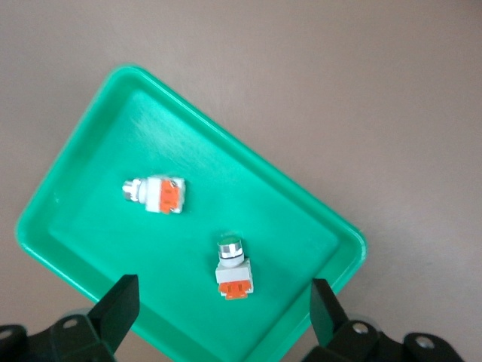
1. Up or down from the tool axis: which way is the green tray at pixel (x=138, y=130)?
up
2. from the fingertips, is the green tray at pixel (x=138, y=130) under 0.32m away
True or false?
true
